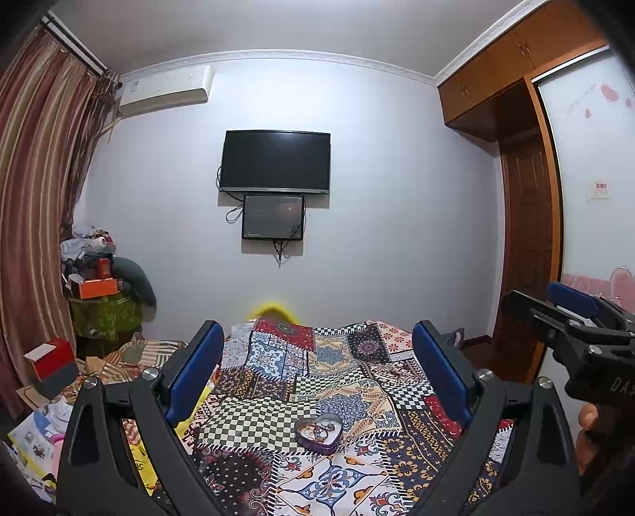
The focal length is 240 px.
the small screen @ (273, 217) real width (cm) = 40.4
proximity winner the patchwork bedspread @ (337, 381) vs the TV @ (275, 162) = patchwork bedspread
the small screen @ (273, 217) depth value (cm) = 152.5
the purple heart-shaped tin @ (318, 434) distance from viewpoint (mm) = 389
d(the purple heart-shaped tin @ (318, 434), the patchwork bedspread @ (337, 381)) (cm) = 24.3
